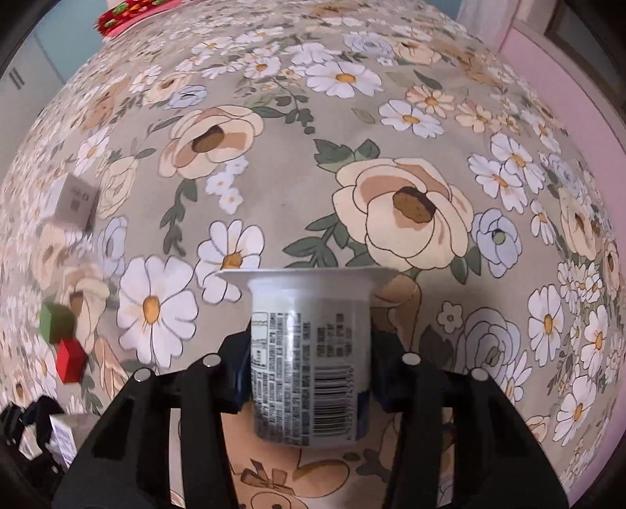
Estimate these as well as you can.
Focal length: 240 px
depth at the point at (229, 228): 14 centimetres
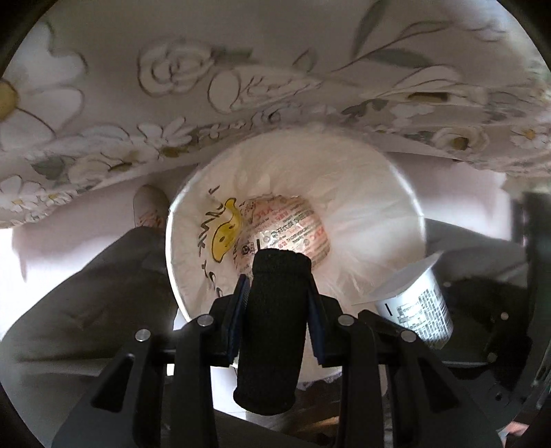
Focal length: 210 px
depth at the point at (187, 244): 20 centimetres
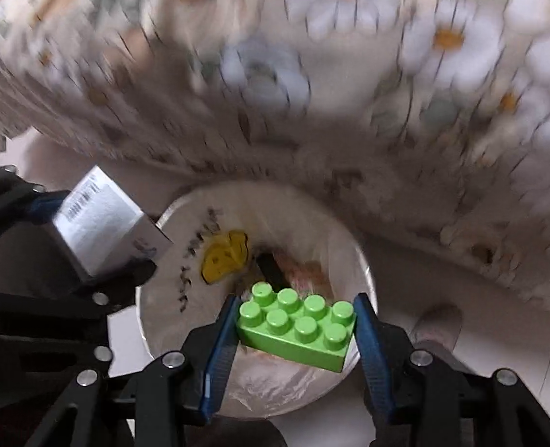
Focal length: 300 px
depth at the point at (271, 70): 13 centimetres
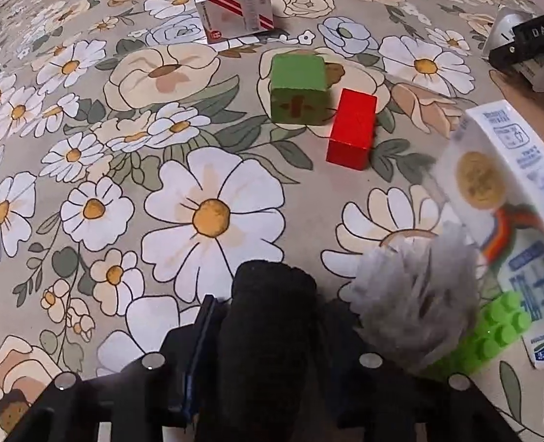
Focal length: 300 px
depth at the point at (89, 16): 27 centimetres
